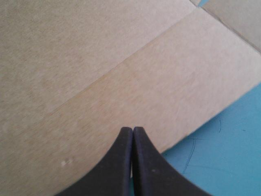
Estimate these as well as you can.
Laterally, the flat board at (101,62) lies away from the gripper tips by 0.039 metres to the left.
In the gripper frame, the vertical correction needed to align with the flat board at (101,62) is 0.012 metres up.
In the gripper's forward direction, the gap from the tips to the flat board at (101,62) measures 0.158 metres.
